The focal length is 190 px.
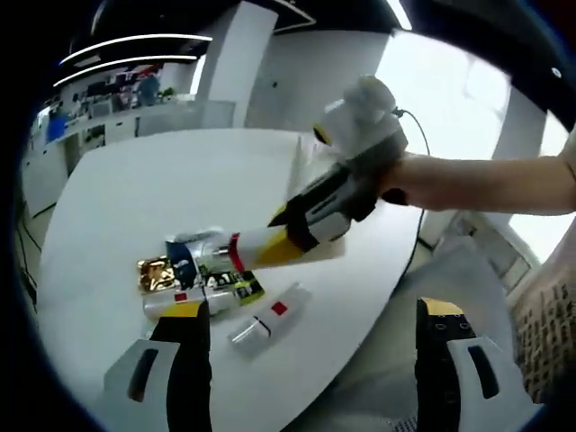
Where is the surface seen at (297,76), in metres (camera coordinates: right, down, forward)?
(-0.154, -2.280, 2.375)

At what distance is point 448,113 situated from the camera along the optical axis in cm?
150.5

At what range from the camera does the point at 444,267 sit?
284mm

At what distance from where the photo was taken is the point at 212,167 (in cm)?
51.0

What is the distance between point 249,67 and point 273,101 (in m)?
0.815

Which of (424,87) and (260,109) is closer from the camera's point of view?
(424,87)

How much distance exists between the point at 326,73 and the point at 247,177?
8.697 feet

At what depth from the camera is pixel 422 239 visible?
2.075 meters

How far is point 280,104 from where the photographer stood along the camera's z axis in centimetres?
271.4

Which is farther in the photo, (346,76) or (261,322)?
(346,76)

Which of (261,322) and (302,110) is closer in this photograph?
(261,322)

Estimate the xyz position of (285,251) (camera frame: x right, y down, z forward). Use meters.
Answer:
(-0.020, 0.028, 0.177)

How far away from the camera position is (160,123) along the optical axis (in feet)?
3.130

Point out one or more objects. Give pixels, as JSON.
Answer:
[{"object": "bare forearm", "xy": [486, 184]}, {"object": "tabletop", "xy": [108, 207]}, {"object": "clear bottle", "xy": [262, 320]}]

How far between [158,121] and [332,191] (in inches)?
58.93

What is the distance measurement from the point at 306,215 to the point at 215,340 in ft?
0.578

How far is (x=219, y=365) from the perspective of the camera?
0.145 meters

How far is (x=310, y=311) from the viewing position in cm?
24.2
